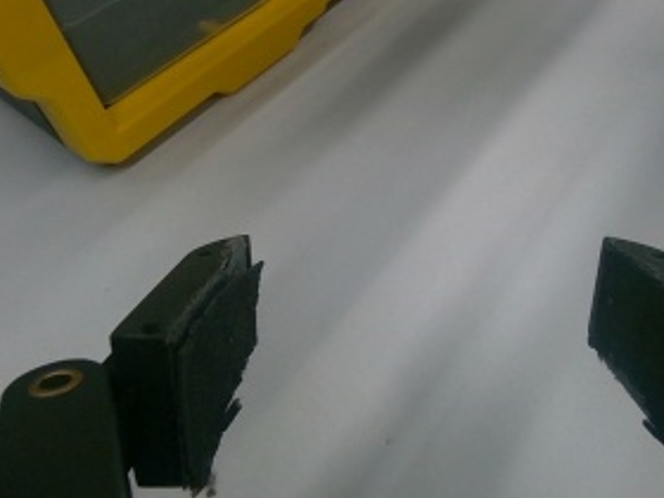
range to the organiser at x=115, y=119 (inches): 9
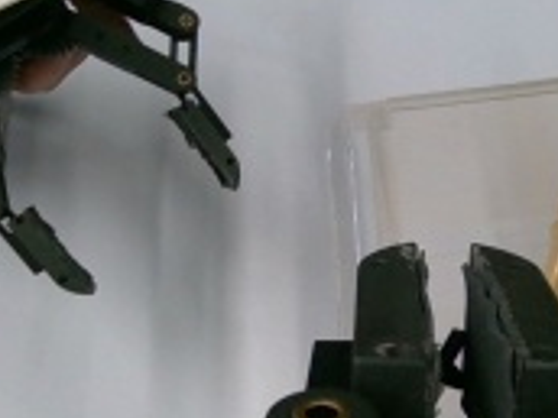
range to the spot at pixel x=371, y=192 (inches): 7
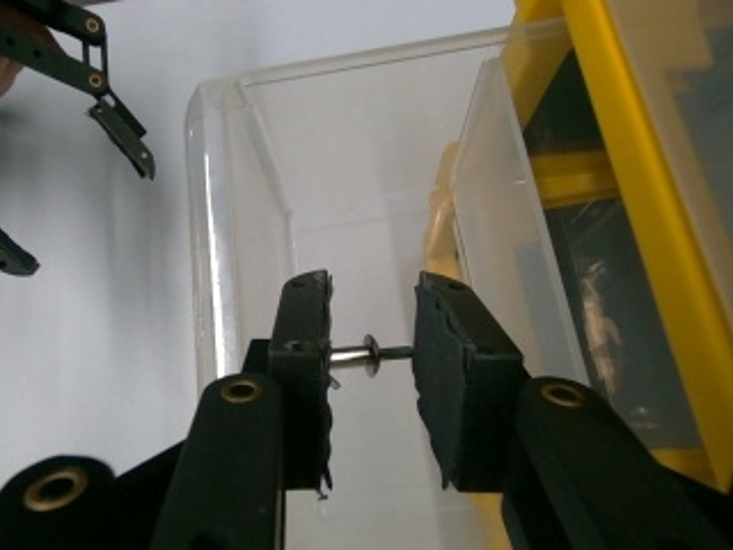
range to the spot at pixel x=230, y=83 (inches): 5
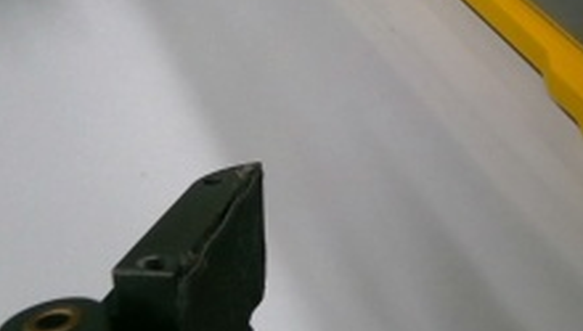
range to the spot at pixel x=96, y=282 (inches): 9
